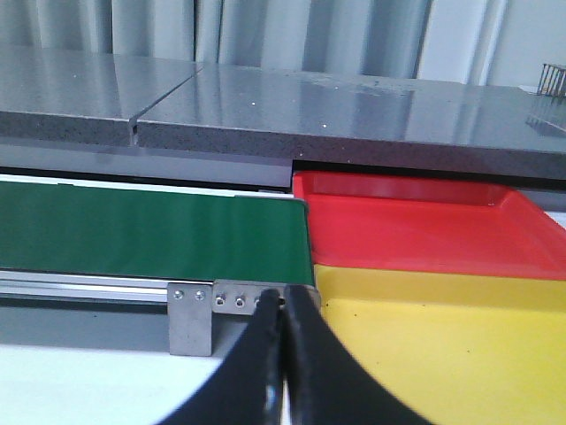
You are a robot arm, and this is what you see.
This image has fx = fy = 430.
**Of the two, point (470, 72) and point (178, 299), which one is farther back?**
Of point (470, 72) and point (178, 299), the more remote from the camera is point (470, 72).

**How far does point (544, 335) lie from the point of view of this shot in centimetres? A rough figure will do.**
In this image, the depth of point (544, 335) is roughly 39 centimetres.

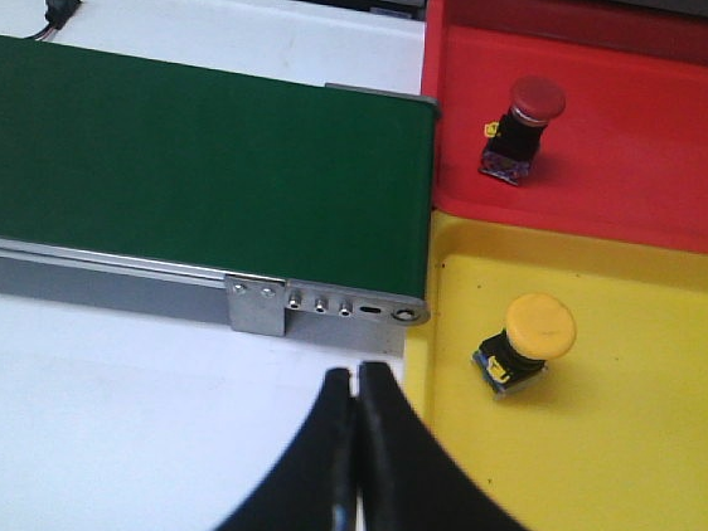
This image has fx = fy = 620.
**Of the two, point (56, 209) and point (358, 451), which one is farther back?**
Of point (56, 209) and point (358, 451), the more remote from the camera is point (56, 209).

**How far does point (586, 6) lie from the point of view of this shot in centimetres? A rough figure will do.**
In this image, the depth of point (586, 6) is roughly 53 centimetres.

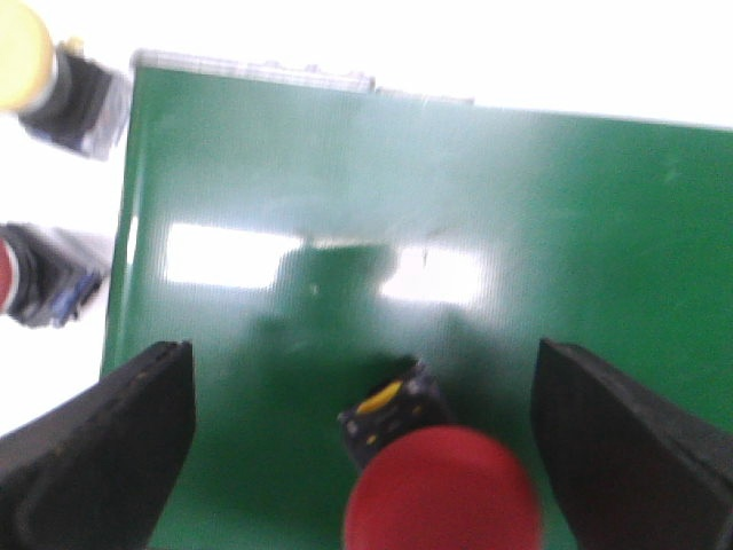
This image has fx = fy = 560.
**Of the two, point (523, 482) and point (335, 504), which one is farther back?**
Of point (523, 482) and point (335, 504), the more remote from the camera is point (335, 504).

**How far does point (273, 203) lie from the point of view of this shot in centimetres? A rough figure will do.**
In this image, the depth of point (273, 203) is roughly 18 centimetres.

